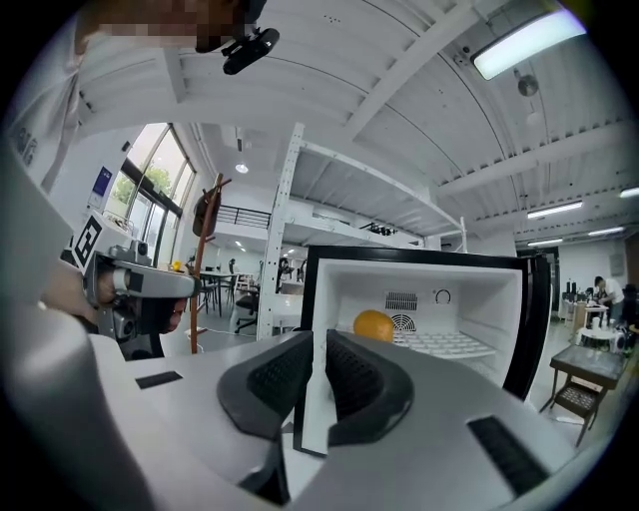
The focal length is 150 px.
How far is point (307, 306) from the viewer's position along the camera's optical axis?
24.1cm

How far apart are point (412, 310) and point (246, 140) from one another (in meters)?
5.326

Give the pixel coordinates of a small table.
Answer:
(588, 364)

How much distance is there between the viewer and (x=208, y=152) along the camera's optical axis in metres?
3.898

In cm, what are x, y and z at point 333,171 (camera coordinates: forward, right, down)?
(86.9, 8.6, -52.2)

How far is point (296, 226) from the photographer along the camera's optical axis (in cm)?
65.1

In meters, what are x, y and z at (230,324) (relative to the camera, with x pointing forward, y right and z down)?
(2.043, -1.413, 1.101)

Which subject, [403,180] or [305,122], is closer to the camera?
[305,122]

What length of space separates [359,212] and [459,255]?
51.76 inches

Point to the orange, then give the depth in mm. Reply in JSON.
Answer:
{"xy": [373, 324], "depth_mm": 255}

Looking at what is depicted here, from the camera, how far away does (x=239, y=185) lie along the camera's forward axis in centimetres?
572.2

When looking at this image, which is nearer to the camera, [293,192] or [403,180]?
[293,192]

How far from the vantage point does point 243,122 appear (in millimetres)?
1180

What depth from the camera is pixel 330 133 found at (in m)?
1.411

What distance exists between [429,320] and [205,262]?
21.913 ft

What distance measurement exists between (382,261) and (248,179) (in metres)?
6.791

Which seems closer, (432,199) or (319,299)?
(319,299)

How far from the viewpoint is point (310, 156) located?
743 millimetres

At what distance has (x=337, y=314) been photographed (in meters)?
0.391
